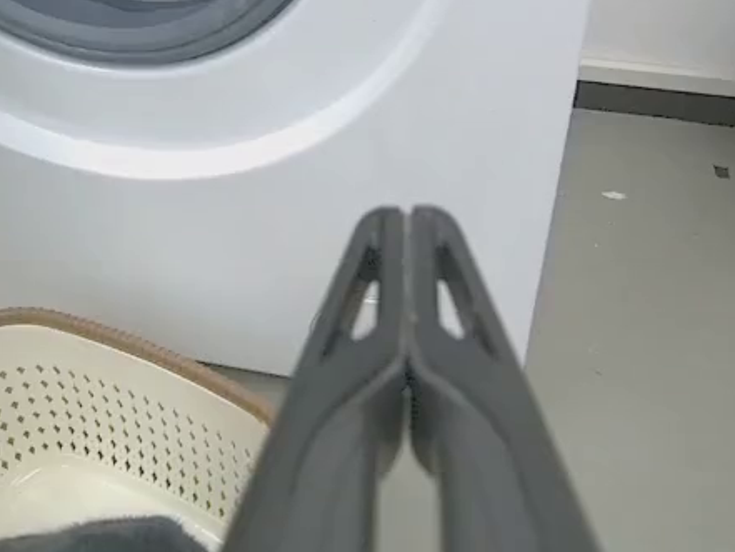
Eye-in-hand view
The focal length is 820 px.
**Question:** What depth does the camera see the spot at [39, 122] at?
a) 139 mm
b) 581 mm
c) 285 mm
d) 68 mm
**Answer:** b) 581 mm

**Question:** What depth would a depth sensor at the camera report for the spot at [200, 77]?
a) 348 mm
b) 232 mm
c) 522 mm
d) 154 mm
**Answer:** c) 522 mm

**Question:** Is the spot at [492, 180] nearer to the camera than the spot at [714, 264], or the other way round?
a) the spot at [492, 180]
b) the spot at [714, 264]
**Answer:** a) the spot at [492, 180]

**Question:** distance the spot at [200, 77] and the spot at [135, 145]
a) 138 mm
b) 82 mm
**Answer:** b) 82 mm

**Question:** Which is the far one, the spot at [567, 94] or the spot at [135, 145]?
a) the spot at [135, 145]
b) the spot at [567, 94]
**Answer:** a) the spot at [135, 145]

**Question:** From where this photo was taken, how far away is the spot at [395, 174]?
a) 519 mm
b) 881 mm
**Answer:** a) 519 mm

